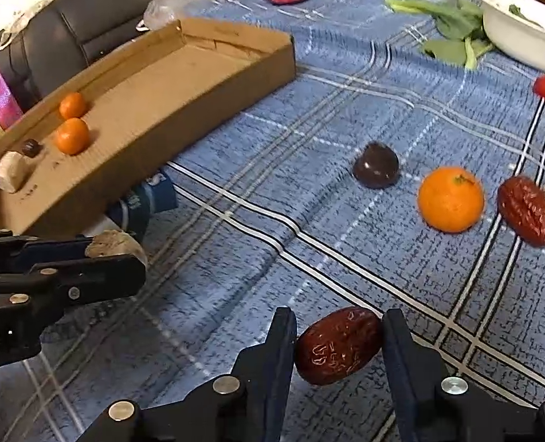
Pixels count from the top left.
[INFO] the wrinkled red date at (339, 345) z distance from camera: 10.4 cm
[INFO] further back: the dark plum-like fruit at (376, 165) or the blue checked tablecloth at (283, 152): the blue checked tablecloth
[INFO] farther from lens, the tangerine at (451, 199) or pixel (321, 65): pixel (321, 65)
[INFO] direct distance pixel (321, 65)–the dark plum-like fruit at (376, 165): 16.2 cm
[INFO] pixel (32, 209) vs pixel (358, 156) nearer: pixel (358, 156)
[INFO] depth reading for pixel (383, 196): 19.5 cm
[INFO] further back: pixel (264, 314) or pixel (281, 68): pixel (281, 68)
